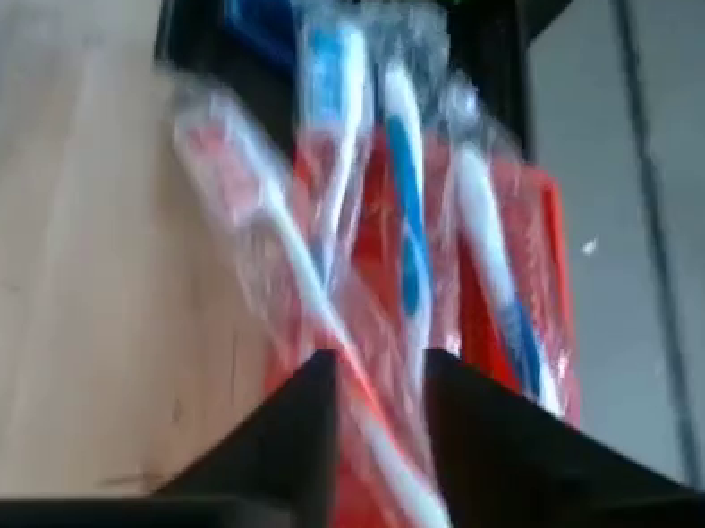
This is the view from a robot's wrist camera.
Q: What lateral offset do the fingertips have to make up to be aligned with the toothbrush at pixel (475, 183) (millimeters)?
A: right: 39 millimeters
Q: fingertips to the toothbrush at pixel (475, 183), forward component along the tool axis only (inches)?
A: 4.2 inches
